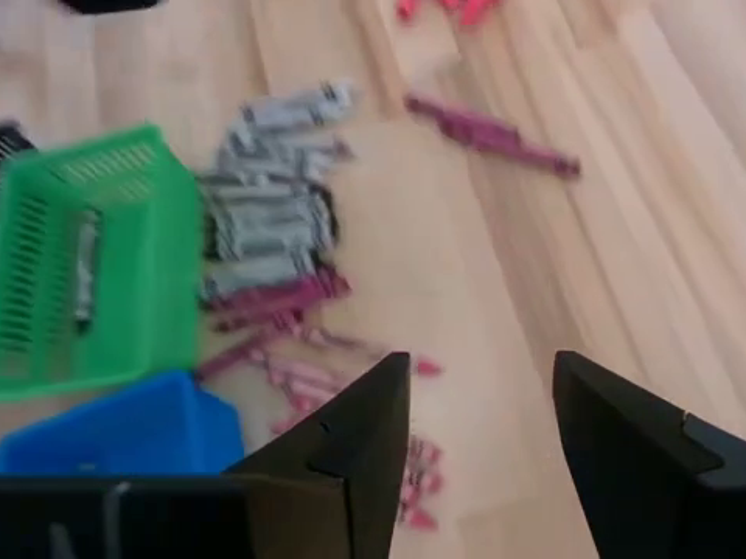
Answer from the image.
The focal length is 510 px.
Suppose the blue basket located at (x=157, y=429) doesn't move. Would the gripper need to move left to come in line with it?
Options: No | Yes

Yes

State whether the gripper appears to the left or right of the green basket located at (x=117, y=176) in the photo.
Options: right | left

right

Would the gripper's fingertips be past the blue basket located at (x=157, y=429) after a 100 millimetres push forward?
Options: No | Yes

No

